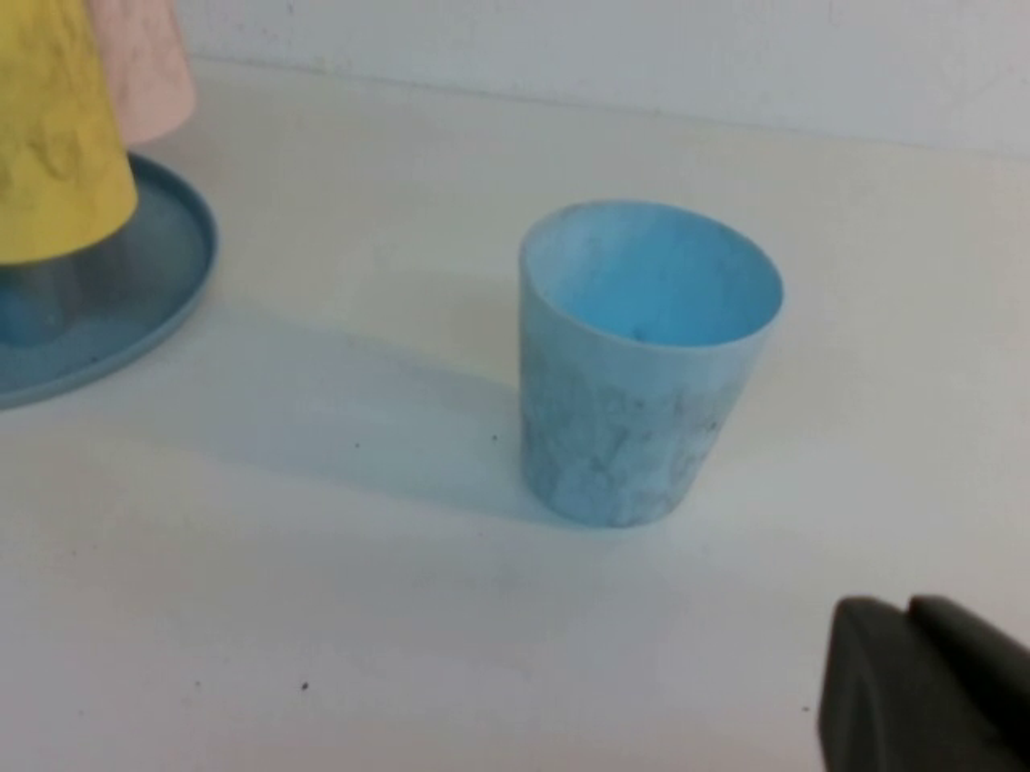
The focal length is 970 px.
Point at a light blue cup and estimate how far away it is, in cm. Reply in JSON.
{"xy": [644, 361], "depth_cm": 25.9}
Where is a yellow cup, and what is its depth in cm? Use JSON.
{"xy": [49, 145], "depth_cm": 28.9}
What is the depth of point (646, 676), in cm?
28.5
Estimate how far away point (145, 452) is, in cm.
32.9
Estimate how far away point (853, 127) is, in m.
0.554
